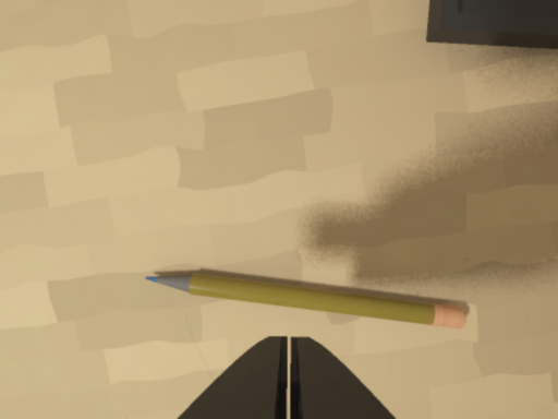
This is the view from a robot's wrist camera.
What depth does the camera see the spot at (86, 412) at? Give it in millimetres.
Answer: Approximately 145 mm.
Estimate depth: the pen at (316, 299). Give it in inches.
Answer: That's 5 in.
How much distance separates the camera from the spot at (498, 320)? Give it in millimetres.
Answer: Somewhere near 140 mm.
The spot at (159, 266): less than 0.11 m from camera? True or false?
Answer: False
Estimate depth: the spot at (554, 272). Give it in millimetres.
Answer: Somewhere near 138 mm.
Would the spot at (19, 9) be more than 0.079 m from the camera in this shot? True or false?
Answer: True
